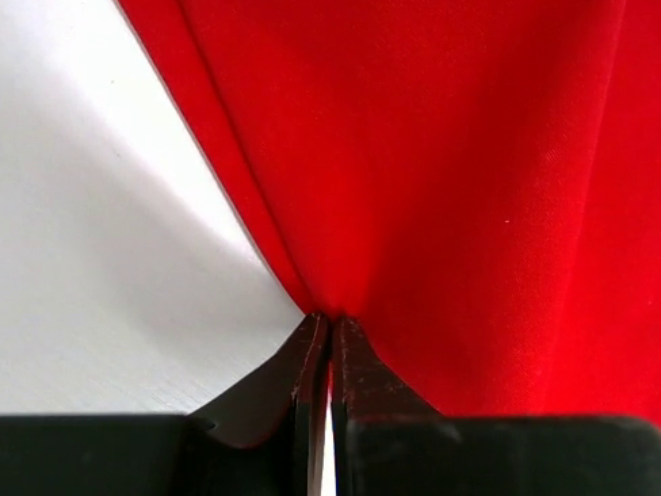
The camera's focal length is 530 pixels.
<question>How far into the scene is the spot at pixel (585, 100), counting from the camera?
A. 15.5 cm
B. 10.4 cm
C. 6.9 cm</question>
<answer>A</answer>
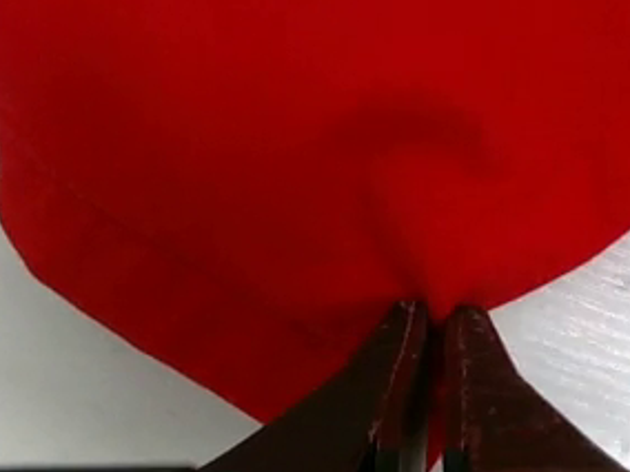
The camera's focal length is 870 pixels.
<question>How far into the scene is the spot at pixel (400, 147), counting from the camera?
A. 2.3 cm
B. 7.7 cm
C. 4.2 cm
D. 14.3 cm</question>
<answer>D</answer>
